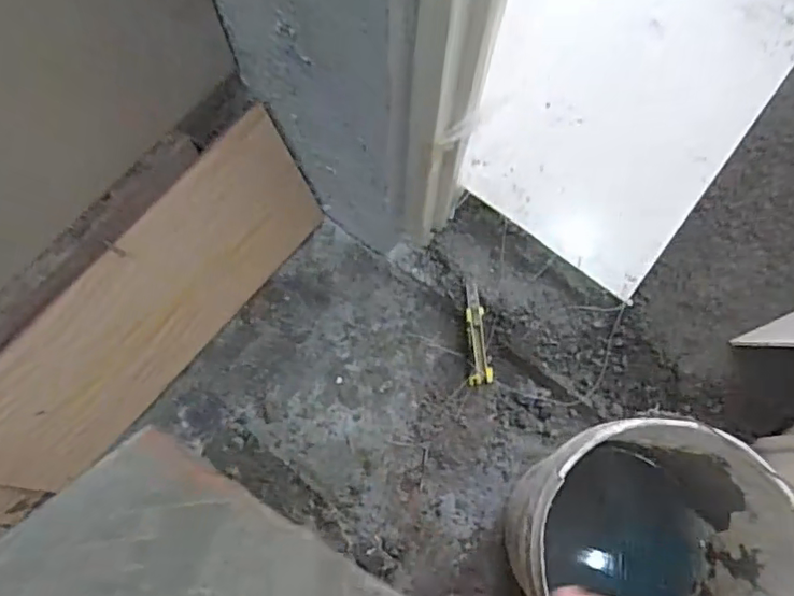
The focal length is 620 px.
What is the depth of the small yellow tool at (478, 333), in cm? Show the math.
Opposite edges: (473, 281), (479, 385)
Physical size across the view ≈ 16.2 cm
Size in the image = √((479 − 473)² + (385 − 281)²) = 104 px
Distance from the camera = focal length × physical size / size in the image = 620 × 16.2 / 104 = 96.6 cm
